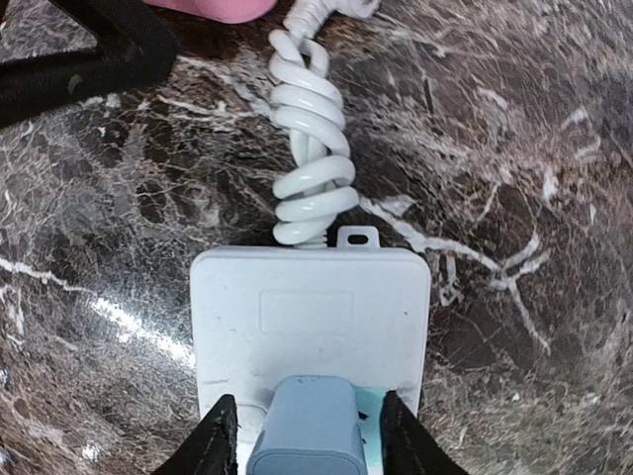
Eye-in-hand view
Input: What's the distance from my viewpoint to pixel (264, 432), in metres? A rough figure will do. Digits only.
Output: 0.07
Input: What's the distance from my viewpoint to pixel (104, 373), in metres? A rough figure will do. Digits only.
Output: 0.14
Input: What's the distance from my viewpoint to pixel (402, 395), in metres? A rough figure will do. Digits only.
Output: 0.10
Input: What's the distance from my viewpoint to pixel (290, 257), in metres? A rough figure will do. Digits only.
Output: 0.10
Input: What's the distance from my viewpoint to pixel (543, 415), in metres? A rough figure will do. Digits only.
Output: 0.13
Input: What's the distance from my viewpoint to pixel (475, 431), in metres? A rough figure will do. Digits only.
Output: 0.13
